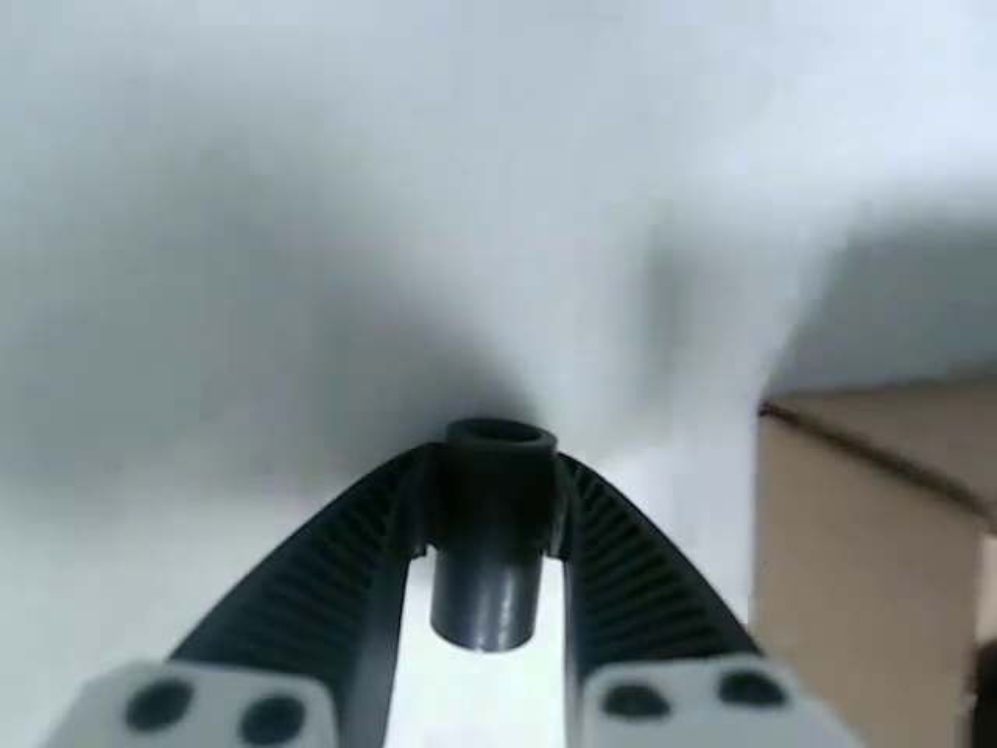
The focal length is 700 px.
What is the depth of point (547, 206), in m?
0.146
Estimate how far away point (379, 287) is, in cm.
14.4
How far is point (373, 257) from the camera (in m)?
0.143
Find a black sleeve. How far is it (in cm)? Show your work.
Position in the image: (494, 538)
Opposite edges: (476, 650), (509, 421)
Apparent size = sqrt((509 - 476)^2 + (650 - 421)^2) = 231 px
Physical size ≈ 4.6 cm
Depth = focal length * physical size / apparent size = 700 * 4.6 / 231 = 13.9 cm
